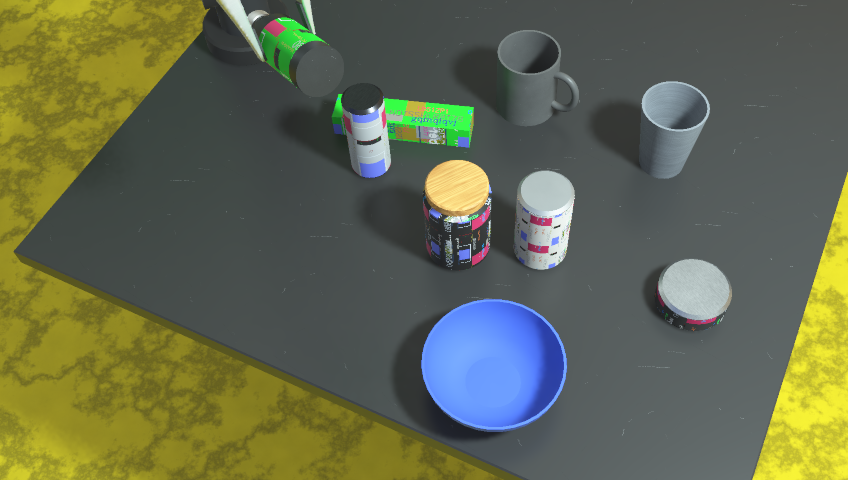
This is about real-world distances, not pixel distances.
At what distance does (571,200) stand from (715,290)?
20.2cm

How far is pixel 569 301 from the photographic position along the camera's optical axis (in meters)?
1.149

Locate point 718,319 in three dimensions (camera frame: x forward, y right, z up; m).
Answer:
(1.106, 0.343, -0.093)

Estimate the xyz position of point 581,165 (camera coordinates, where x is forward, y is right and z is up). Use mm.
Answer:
(1264, 210, 99)

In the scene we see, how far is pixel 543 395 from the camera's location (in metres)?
1.060

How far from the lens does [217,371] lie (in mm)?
1915

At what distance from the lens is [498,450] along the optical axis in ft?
3.435

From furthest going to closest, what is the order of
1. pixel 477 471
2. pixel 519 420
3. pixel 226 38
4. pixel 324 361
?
pixel 477 471 > pixel 226 38 > pixel 324 361 > pixel 519 420

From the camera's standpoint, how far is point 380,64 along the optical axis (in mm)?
1384

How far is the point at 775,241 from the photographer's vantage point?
1.184 meters

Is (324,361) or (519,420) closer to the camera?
(519,420)

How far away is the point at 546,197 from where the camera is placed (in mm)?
1086

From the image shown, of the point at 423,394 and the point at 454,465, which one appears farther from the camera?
the point at 454,465

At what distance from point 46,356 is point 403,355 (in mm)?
1127

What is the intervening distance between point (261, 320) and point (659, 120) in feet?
1.876

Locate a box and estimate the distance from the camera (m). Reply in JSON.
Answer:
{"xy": [420, 122], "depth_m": 1.270}

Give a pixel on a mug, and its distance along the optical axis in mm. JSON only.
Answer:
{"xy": [533, 89], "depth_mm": 1246}

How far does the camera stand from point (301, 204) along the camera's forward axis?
4.094 ft

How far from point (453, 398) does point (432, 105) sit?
0.421 meters
